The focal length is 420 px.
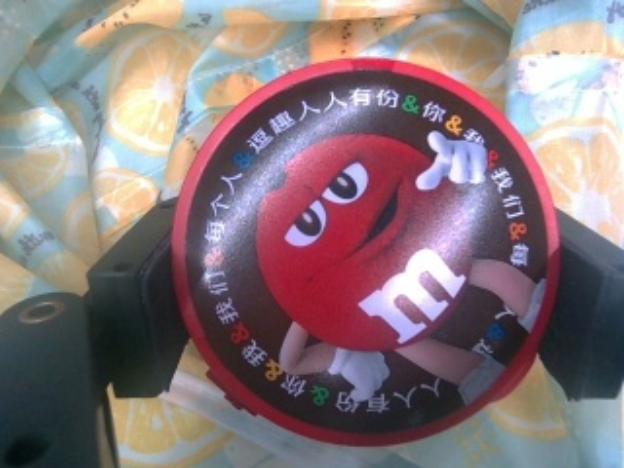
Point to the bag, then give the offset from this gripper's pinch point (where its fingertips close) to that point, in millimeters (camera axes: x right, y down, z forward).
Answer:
(55, 117), offset (-105, -44, 43)

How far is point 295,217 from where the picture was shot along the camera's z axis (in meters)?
0.080

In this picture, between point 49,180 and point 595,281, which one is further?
point 49,180

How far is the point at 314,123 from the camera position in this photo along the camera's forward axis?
78mm

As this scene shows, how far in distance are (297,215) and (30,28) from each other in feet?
0.458

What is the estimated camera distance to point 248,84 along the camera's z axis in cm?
16.9

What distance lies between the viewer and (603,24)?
11.5 cm

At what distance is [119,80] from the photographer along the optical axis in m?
0.171

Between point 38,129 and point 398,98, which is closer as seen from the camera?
point 398,98

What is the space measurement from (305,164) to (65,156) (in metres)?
0.116

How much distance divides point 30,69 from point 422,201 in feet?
0.505

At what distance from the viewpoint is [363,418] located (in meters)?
0.081

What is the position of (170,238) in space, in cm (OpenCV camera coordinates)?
(-2.8, 0.1, 8.4)

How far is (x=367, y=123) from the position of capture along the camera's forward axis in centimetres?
7.8

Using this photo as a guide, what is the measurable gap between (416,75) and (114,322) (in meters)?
0.069

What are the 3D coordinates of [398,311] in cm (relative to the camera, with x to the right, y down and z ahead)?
(1.7, 1.5, 8.0)

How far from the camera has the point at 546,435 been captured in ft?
0.392

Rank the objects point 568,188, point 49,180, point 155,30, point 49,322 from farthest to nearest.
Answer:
1. point 155,30
2. point 49,180
3. point 568,188
4. point 49,322
